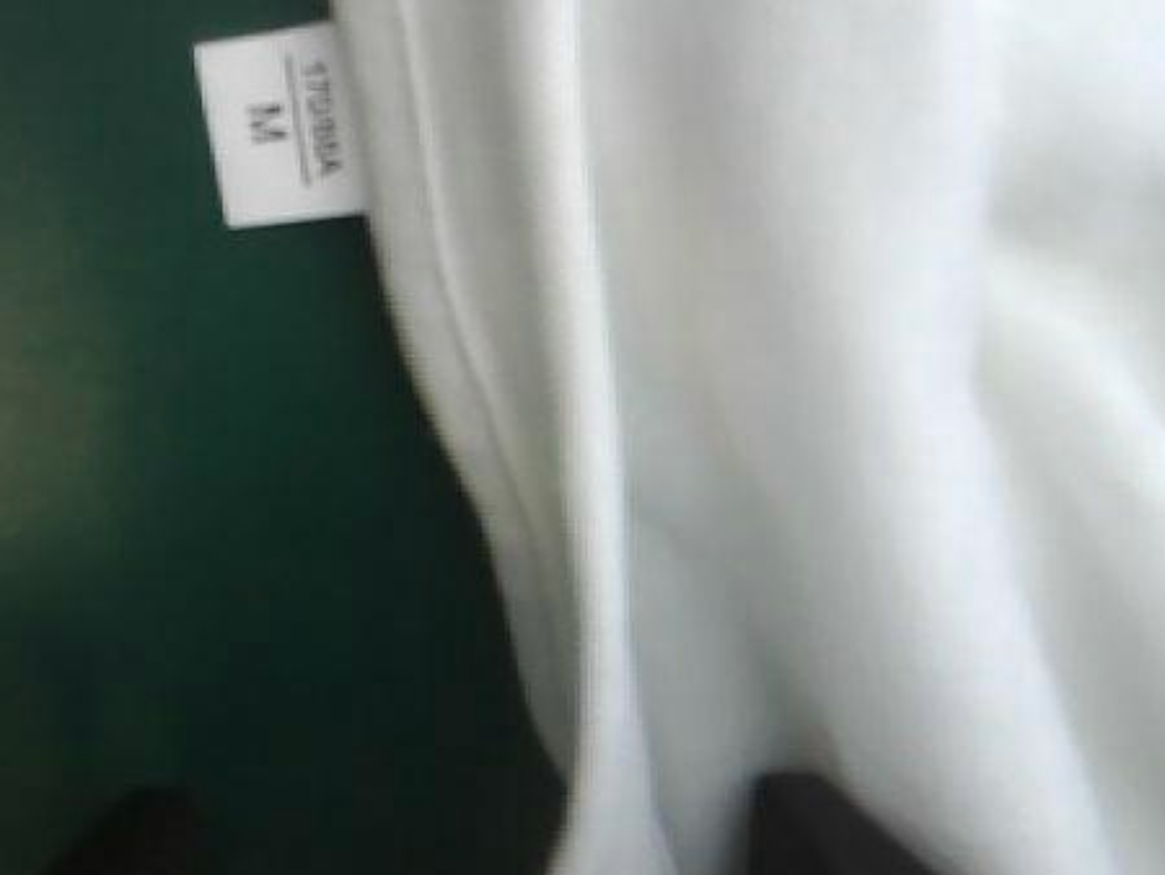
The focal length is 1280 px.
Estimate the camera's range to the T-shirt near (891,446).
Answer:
The T-shirt near (891,446) sits about 10.6 centimeters away.
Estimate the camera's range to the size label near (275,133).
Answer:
The size label near (275,133) sits about 10.7 centimeters away.
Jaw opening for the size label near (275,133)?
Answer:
roughly 1.1 centimeters
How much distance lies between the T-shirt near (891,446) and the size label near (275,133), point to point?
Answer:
It comes to 5.7 centimeters.
